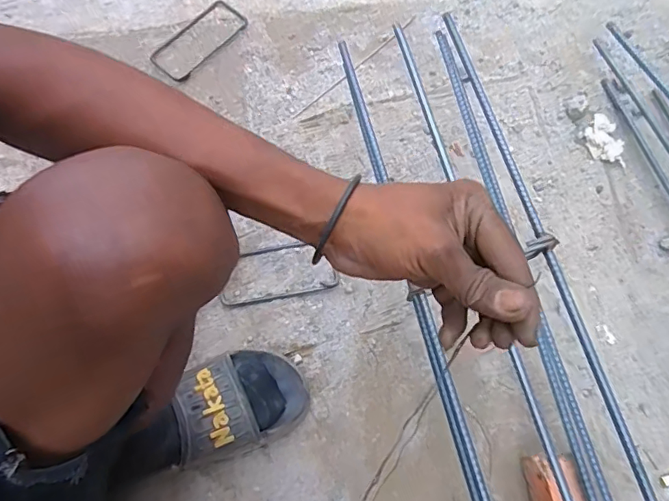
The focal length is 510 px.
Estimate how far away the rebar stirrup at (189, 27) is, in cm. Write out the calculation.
Endpoints: (161, 73), (235, 8)
True size ≈ 14.7 cm
Apparent size = sqrt((235 - 161)^2 + (73 - 8)^2) = 98 px
Distance = focal length * true size / apparent size = 510 * 14.7 / 98 = 76.5 cm
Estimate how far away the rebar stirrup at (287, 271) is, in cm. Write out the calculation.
Endpoints: (220, 296), (338, 276)
True size ≈ 15.1 cm
Apparent size = sqrt((338 - 220)^2 + (296 - 276)^2) = 120 px
Distance = focal length * true size / apparent size = 510 * 15.1 / 120 = 64.2 cm
